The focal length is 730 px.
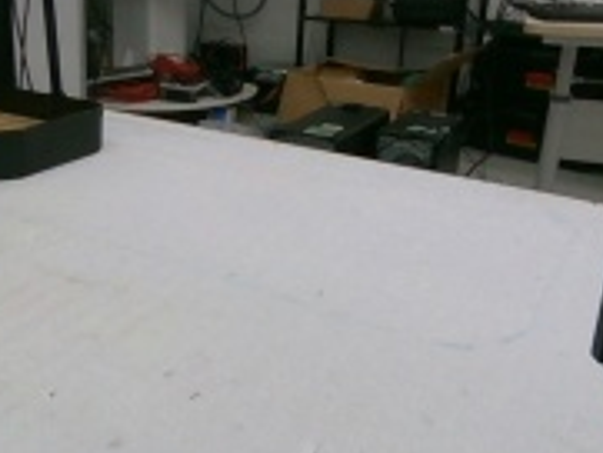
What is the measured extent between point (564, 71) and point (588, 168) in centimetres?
117.3

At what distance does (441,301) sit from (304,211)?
109mm

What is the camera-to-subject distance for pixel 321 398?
0.771 feet

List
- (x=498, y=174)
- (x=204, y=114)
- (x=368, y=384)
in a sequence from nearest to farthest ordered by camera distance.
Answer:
(x=368, y=384)
(x=498, y=174)
(x=204, y=114)

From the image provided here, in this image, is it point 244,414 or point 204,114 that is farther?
point 204,114

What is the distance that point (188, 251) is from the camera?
1.085 ft

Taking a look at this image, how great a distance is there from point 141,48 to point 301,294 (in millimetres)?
2996

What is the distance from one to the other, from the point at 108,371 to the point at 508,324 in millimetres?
151

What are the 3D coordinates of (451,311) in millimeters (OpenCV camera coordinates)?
(56, 33, 297)

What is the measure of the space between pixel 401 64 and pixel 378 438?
3.133 metres

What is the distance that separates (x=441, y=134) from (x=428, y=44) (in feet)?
4.765

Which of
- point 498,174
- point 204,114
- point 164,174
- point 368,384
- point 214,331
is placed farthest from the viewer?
point 204,114

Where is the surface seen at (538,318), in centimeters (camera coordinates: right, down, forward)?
(8.9, 3.5, 30.0)

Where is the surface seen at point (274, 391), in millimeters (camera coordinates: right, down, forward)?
(-9, 53, 236)

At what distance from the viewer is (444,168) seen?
73.68 inches

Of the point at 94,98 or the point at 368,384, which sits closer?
the point at 368,384

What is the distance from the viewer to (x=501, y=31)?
269.5cm

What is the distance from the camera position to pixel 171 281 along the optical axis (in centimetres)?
30.1

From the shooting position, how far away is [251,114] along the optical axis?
327.7 centimetres

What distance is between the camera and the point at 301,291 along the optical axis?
302 mm

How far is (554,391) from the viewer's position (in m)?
0.252

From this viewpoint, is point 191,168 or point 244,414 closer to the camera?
point 244,414

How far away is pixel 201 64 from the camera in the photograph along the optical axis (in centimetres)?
323.2
